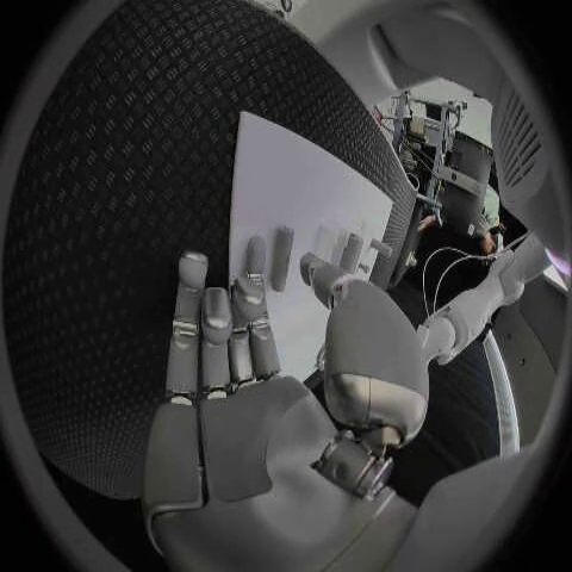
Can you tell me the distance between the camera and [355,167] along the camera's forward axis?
18.5cm

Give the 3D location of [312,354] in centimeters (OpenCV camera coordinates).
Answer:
(7.0, 12.4, 34.2)

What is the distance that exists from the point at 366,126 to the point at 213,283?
257 mm

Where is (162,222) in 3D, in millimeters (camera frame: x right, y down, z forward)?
(-79, -34, 87)

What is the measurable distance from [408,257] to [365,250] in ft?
4.67

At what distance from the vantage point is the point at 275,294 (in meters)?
0.18

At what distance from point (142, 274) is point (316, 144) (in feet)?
0.58

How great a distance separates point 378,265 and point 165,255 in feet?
1.61

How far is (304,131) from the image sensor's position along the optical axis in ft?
0.40

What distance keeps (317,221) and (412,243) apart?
1619mm

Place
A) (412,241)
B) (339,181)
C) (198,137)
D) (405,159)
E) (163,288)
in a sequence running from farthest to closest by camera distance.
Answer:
(412,241), (405,159), (339,181), (163,288), (198,137)

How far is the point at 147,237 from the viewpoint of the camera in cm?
8.3

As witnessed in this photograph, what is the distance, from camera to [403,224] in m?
0.49

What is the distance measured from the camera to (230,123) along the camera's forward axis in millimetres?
86

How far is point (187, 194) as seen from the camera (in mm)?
91

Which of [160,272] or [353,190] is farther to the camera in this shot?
[353,190]

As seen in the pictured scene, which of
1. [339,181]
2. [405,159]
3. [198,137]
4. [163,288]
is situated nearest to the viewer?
[198,137]

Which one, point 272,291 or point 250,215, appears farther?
point 272,291

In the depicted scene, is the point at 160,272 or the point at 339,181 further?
the point at 339,181

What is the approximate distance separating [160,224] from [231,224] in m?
0.05

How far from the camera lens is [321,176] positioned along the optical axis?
0.497 ft

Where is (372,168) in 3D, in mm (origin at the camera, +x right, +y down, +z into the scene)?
(150, -155, 214)

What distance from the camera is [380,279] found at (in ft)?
1.69
